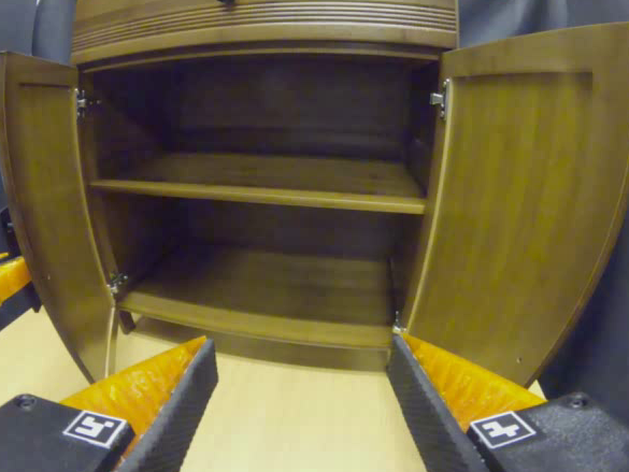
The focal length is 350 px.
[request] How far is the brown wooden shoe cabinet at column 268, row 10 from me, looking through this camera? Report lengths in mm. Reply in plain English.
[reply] The photo places the brown wooden shoe cabinet at column 268, row 10 at a depth of 333mm.
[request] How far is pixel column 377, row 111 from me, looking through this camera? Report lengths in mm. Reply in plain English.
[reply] The photo places pixel column 377, row 111 at a depth of 624mm.
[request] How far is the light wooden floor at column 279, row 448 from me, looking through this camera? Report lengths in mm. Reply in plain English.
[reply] The photo places the light wooden floor at column 279, row 448 at a depth of 454mm.
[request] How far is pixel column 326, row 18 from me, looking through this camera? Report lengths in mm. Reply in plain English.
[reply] The photo places pixel column 326, row 18 at a depth of 332mm.
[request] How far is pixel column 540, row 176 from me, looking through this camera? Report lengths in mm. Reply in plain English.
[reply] The photo places pixel column 540, row 176 at a depth of 198mm.
